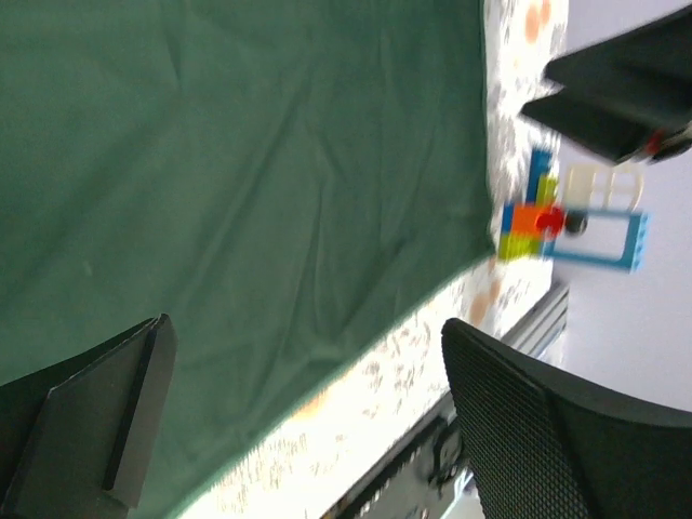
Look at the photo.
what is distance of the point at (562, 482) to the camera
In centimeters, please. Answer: The image puts the point at (562, 482) at a depth of 8.0cm.
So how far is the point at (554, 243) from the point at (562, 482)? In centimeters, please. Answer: Going straight from the point at (554, 243) to the point at (562, 482) covers 53.9cm.
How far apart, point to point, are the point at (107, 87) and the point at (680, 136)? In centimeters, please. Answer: Going straight from the point at (107, 87) to the point at (680, 136) covers 31.8cm.
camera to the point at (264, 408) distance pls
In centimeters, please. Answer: From the lens, the point at (264, 408) is about 28.7cm away.
